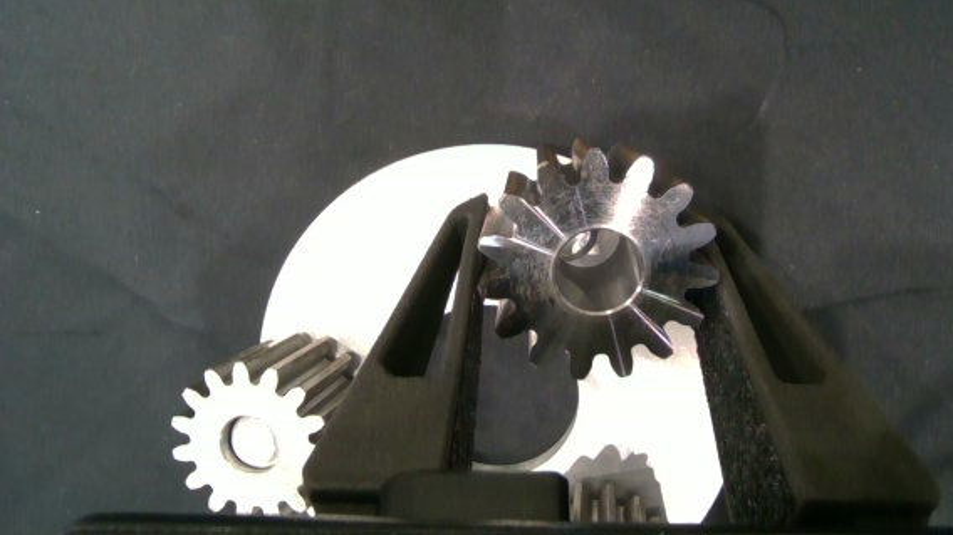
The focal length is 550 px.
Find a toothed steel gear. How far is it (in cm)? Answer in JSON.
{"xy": [265, 398], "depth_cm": 13.1}
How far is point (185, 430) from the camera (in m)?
0.14
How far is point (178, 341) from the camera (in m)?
0.17
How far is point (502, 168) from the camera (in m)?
0.15
